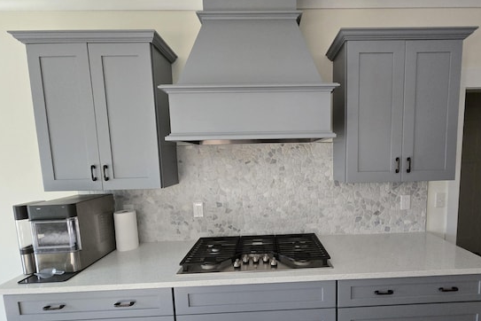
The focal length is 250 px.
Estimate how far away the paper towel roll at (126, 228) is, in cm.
189.6
